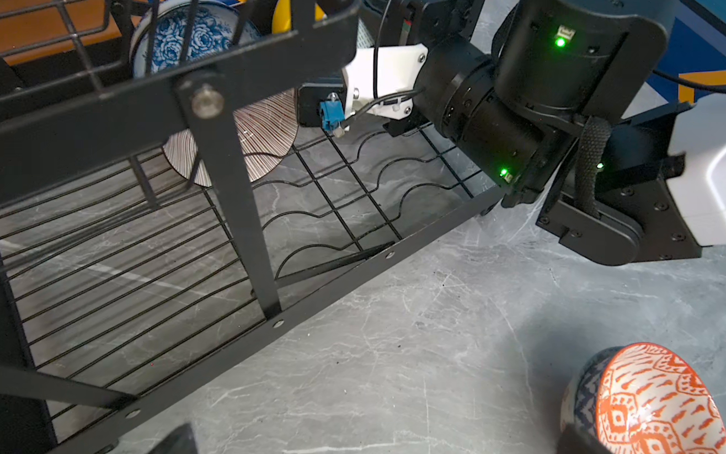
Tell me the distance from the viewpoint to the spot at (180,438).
~8.5 cm
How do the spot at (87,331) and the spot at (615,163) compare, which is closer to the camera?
the spot at (615,163)
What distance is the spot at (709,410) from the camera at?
~26.1 cm
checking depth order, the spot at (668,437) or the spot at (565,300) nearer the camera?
the spot at (668,437)
